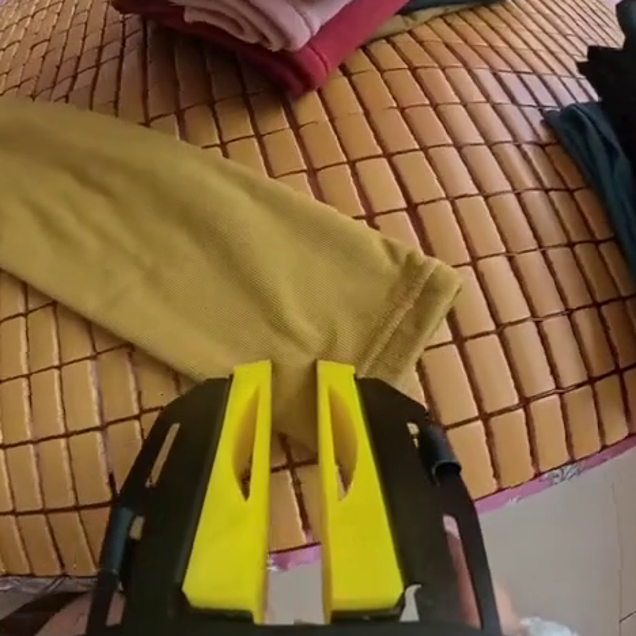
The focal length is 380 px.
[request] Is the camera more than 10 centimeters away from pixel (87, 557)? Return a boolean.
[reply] True
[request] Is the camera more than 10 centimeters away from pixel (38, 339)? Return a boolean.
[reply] True
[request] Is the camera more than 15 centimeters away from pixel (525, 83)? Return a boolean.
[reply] True
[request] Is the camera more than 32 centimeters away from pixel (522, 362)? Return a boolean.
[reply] False
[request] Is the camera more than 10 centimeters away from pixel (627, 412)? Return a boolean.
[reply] True
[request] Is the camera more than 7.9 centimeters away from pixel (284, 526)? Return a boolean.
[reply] True
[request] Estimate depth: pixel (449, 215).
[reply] 21.8 centimeters.
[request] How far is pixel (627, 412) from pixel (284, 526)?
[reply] 21.2 centimeters.
